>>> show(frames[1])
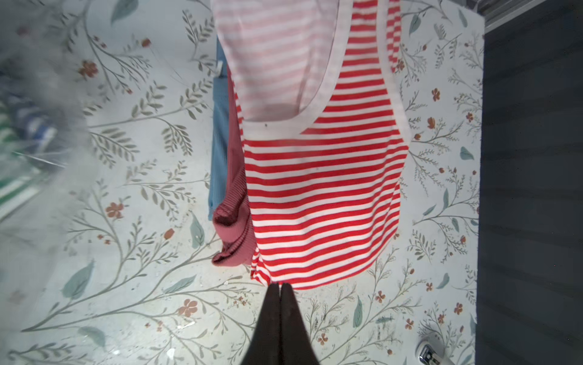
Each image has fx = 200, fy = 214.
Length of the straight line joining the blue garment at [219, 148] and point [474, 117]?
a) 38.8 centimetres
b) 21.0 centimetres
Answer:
a
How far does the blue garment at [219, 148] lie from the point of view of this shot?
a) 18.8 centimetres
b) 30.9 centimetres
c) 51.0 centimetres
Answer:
a
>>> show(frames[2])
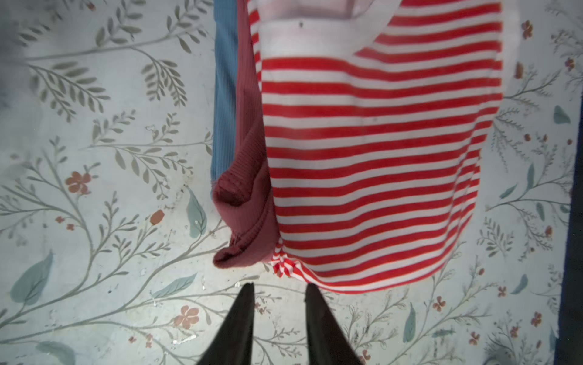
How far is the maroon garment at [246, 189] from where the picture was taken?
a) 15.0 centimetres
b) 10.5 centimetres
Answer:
b
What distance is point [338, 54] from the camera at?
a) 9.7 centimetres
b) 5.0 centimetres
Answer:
a
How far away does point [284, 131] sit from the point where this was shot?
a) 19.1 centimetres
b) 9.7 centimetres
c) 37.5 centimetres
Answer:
b
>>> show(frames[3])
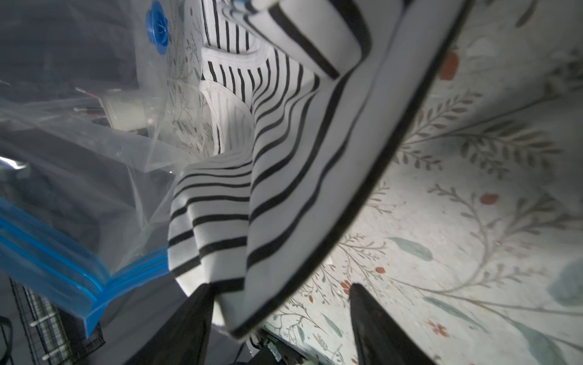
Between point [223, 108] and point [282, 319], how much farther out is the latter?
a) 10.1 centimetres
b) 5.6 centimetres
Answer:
a
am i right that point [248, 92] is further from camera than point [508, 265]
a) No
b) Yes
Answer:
b
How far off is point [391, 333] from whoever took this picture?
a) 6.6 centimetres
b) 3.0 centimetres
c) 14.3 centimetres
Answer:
a
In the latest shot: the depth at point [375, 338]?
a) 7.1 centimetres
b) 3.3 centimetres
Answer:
a
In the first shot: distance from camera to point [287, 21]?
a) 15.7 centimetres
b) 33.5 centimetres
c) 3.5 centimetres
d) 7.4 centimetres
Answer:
a
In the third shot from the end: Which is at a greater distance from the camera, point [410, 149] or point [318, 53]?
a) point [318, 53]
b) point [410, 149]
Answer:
b
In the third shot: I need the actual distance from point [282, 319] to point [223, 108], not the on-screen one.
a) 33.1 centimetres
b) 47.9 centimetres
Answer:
a
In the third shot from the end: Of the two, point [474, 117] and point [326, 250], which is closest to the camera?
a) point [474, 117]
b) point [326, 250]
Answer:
b
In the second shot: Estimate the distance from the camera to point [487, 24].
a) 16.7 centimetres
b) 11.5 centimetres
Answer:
b
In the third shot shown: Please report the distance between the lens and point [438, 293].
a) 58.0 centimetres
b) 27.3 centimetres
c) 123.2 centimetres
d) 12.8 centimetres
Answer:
d
